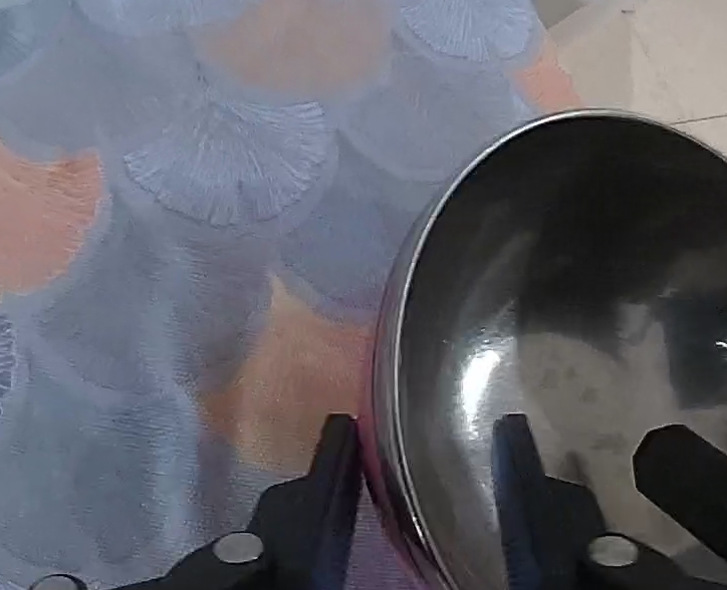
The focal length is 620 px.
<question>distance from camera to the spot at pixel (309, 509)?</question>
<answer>~0.091 m</answer>
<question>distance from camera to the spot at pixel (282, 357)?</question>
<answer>~0.147 m</answer>
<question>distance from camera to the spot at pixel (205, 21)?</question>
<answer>~0.167 m</answer>
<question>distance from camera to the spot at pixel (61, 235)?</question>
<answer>~0.140 m</answer>
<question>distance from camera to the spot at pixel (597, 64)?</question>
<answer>~1.285 m</answer>
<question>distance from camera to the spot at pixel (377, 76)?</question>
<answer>~0.178 m</answer>
